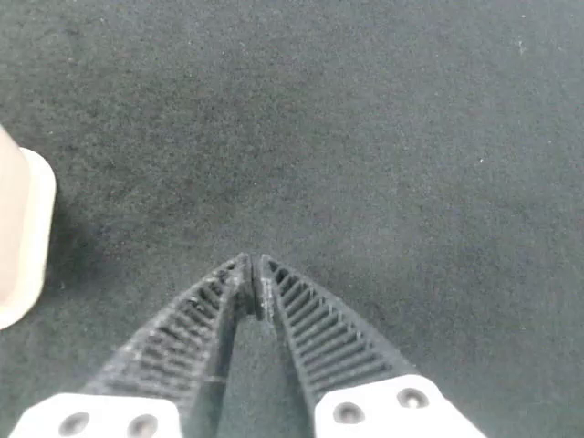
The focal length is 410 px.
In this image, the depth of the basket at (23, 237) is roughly 150 millimeters.
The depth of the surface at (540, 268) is 192 millimeters.
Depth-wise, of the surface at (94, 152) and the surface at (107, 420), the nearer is the surface at (107, 420).
